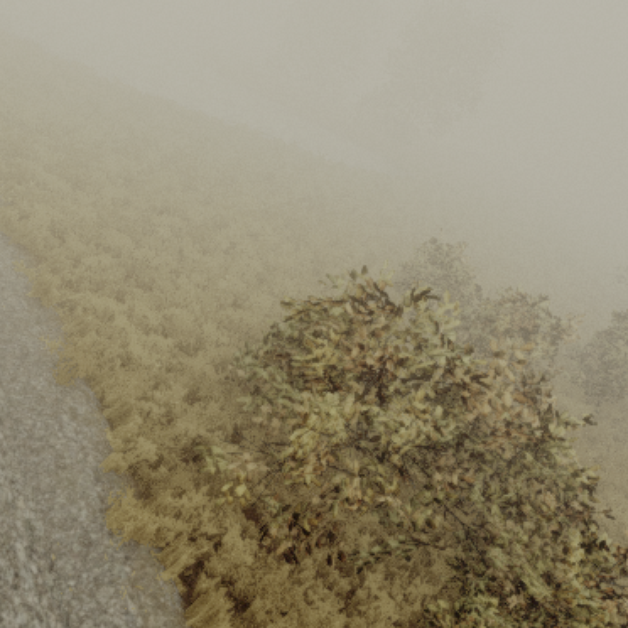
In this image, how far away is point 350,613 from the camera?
6.74 m

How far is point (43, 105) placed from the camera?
17.0 m

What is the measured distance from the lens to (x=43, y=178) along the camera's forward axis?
40.2ft

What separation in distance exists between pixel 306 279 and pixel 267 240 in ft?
6.34

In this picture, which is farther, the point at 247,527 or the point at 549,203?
the point at 549,203

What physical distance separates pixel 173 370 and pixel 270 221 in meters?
8.32

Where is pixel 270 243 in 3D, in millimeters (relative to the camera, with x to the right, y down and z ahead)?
(-1231, -1968, 14732)

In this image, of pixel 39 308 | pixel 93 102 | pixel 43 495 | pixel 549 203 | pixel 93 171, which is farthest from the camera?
pixel 549 203

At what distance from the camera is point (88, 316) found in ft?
27.4

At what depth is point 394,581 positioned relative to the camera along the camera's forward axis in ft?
23.6

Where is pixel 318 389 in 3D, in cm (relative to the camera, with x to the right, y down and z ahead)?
(2, 79, 591)

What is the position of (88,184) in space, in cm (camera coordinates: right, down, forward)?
(-577, -332, 1311)

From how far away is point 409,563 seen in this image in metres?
7.35

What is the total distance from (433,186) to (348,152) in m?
6.01

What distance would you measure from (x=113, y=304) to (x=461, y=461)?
5917mm

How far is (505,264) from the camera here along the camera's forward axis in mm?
25061

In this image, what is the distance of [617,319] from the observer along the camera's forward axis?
49.2 ft

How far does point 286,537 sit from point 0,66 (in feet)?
65.9

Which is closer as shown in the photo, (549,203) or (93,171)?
(93,171)

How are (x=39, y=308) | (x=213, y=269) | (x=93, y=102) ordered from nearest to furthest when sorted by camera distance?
(x=39, y=308), (x=213, y=269), (x=93, y=102)

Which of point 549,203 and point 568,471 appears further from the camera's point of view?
point 549,203

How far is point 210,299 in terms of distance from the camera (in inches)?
413
